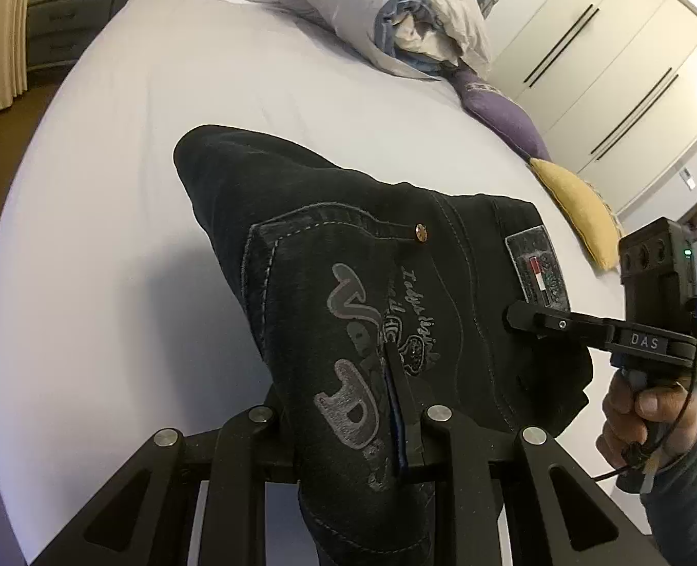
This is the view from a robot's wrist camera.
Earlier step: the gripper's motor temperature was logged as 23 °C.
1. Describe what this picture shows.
A gripper in the foreground and a second hand-held gripper hold a dark denim garment over a bed with a white sheet, with cushions and white cupboards behind.
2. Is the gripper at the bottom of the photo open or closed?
Closed on the fabric
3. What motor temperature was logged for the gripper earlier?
The logged motor temperature was 23 °C.
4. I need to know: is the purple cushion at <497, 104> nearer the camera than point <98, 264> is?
no
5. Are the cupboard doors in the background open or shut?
The cupboard doors are shut.
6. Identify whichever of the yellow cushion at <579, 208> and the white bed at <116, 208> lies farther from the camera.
the yellow cushion
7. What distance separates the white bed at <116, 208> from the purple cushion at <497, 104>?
roughly 1079 mm
